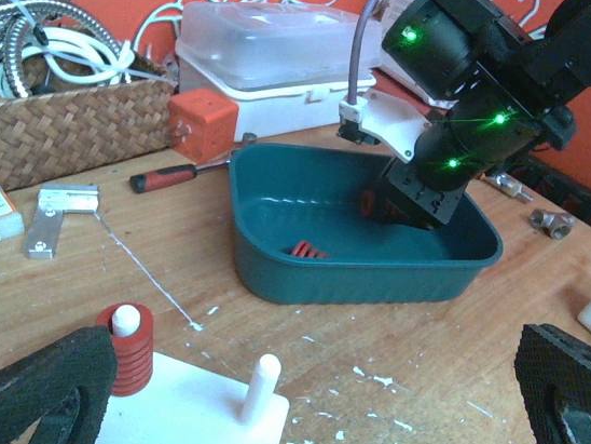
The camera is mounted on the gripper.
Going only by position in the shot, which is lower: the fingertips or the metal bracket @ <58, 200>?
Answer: The fingertips.
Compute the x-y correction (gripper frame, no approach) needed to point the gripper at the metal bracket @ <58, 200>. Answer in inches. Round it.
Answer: Left by 9 inches and down by 3 inches.
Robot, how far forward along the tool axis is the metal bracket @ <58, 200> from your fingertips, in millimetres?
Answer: About 248 millimetres.
